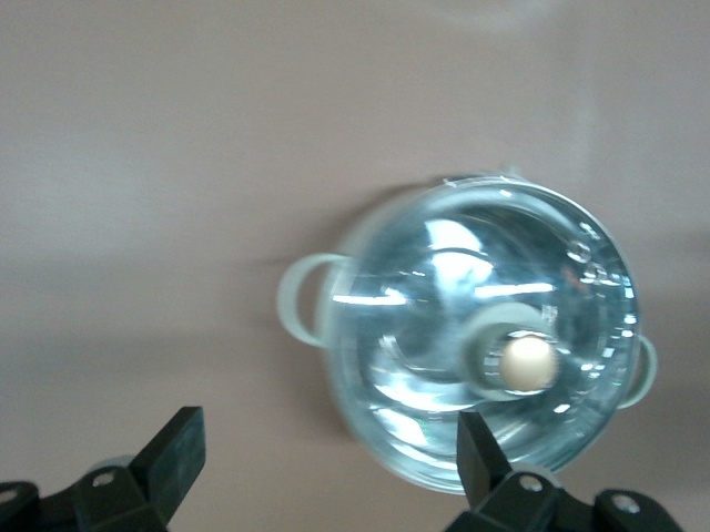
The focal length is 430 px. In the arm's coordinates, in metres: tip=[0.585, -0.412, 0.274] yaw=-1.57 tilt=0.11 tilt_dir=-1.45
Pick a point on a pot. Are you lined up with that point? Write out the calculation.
Pot: pixel (487, 355)
Going straight down, the gripper lands at: (322, 341)
Gap right in the image ≈ 0.102 m
Gap up in the image ≈ 0.000 m
Image right, in the arm's axes = (cos(yaw), sin(yaw)) = (cos(-1.57), sin(-1.57)) = (0.001, -1.000)
Image up, in the arm's axes = (-sin(yaw), cos(yaw)) = (1.000, 0.001)
Move = gap right × image right + gap up × image up = 0.102 × (0.001, -1.000) + 0.000 × (1.000, 0.001) = (0.000, -0.102) m
Target = tip + move = (0.585, -0.412) + (0.000, -0.102) = (0.585, -0.514) m
Distance to move = √(0.000² + (-0.102)²) = 0.102 m
Lined up (within 0.02 m)? 0.102 ≥ 0.02, so no
